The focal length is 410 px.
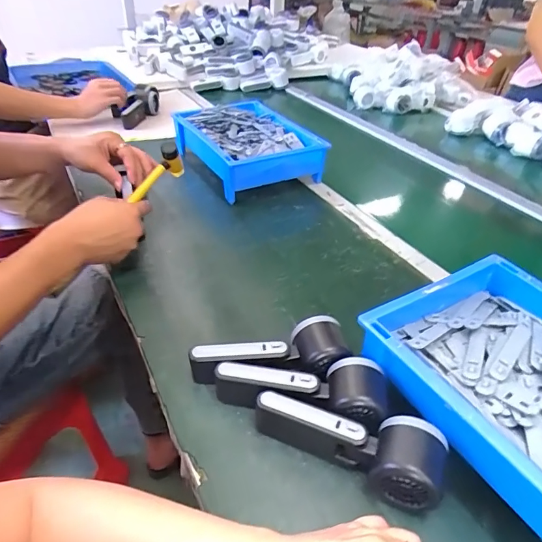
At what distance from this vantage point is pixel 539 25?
49.59 inches

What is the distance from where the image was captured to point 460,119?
1108mm

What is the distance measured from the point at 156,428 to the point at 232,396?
637mm

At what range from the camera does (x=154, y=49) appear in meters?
1.314

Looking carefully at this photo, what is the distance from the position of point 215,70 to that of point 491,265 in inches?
46.59

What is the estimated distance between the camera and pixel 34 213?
119.9 cm

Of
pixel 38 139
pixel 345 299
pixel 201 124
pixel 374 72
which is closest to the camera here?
pixel 345 299

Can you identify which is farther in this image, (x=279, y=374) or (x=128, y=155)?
(x=128, y=155)

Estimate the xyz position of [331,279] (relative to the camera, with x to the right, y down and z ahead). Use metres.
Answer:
(0.085, 0.012, 0.574)

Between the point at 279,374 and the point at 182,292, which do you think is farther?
the point at 182,292

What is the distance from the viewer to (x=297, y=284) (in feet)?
1.858

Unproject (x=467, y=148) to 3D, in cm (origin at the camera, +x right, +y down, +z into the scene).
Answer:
(54.0, -33.6, 113.3)

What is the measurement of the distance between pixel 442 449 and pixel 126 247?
43.7 centimetres

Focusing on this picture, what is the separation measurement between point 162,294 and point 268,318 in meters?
0.146

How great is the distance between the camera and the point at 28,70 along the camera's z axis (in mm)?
1291

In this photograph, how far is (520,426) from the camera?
335 mm

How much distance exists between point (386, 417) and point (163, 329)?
28.1 cm

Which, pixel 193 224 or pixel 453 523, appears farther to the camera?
pixel 193 224

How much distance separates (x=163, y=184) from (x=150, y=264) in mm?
259

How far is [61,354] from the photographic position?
658 mm

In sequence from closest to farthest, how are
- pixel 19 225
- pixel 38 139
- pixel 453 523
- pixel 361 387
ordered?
pixel 453 523
pixel 361 387
pixel 38 139
pixel 19 225

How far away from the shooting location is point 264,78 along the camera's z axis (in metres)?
1.381

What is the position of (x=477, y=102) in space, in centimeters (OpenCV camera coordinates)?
(56.5, -46.0, 112.4)
